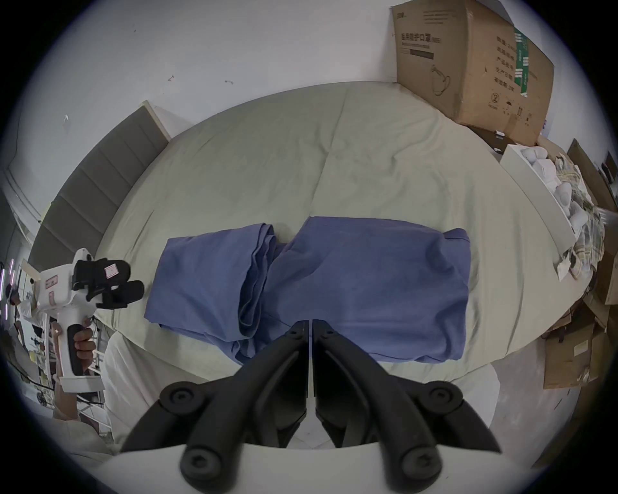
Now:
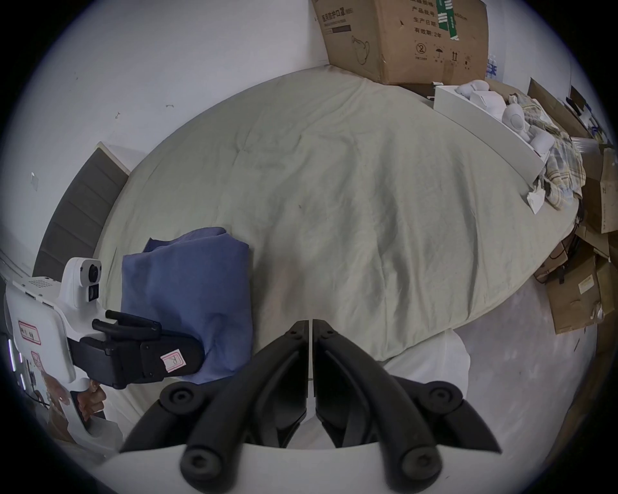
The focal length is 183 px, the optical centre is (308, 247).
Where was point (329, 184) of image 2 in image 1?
[427, 220]
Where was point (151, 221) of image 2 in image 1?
[206, 198]
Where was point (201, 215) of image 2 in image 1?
[285, 212]
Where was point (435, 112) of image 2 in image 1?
[501, 167]
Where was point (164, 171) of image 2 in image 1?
[222, 147]
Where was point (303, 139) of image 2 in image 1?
[397, 163]
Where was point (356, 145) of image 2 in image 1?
[445, 186]
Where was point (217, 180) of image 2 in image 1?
[302, 177]
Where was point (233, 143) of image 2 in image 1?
[315, 142]
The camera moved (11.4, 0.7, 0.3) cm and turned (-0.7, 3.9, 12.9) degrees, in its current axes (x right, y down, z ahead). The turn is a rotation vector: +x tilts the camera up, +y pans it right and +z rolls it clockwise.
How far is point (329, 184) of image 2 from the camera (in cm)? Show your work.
In image 1: (427, 220)
Lens distortion: too large to triangulate
Depth ≈ 23.2 cm
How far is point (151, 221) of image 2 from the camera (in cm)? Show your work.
In image 1: (206, 198)
Lens distortion: too large to triangulate
Depth ≈ 32.8 cm
